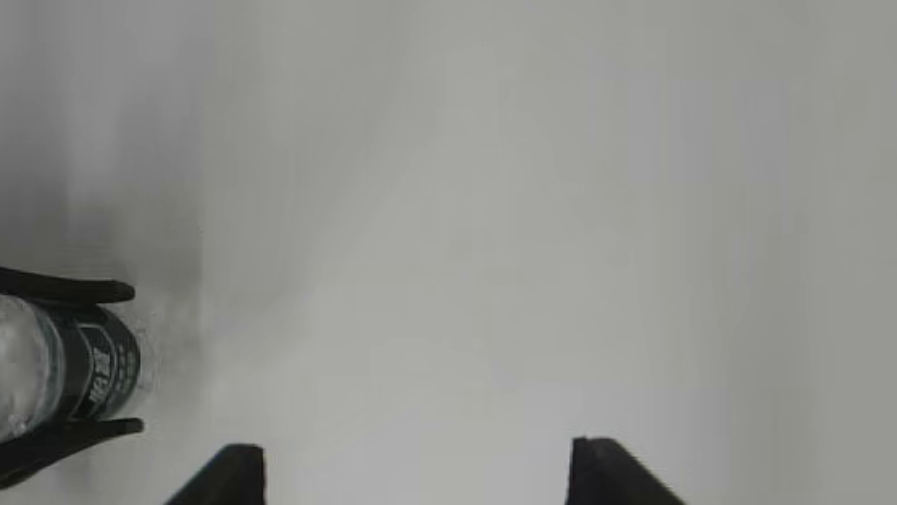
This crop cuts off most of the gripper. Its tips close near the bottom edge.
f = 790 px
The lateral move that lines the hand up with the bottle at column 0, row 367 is 13.4 centimeters to the left.
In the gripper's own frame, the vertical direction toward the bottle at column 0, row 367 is down.
